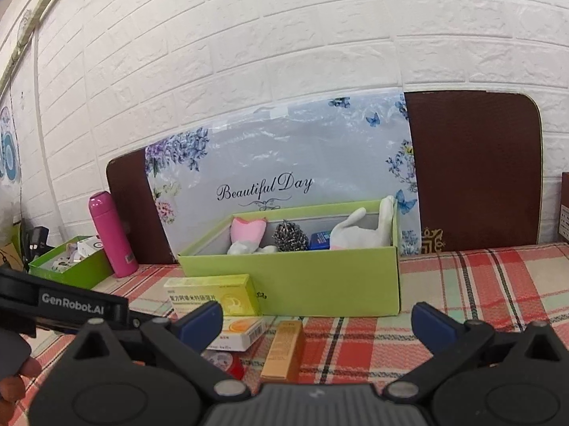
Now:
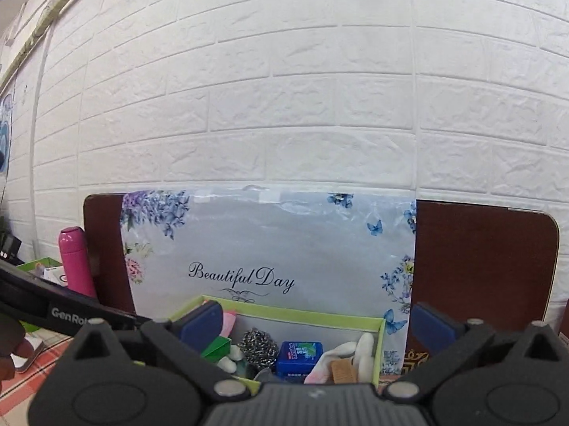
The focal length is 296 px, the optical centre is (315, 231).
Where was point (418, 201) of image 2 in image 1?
[406, 93]
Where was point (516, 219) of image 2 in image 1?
[495, 100]
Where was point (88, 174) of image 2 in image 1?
[106, 143]
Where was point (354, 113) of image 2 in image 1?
[338, 33]
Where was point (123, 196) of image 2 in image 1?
[144, 149]
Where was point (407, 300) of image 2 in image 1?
[413, 180]
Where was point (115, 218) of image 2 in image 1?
[140, 170]
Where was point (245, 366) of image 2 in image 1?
hidden
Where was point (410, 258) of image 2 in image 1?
[409, 142]
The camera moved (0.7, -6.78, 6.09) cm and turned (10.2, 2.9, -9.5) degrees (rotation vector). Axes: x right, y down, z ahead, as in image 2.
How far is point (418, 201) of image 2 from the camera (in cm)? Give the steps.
Match in image 1: (406, 93)
Lens distortion: too large to triangulate
Depth by eye ≈ 34.5 cm
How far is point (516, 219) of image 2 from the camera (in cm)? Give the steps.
Match in image 1: (495, 100)
Lens distortion: too large to triangulate
Depth by eye ≈ 31.6 cm
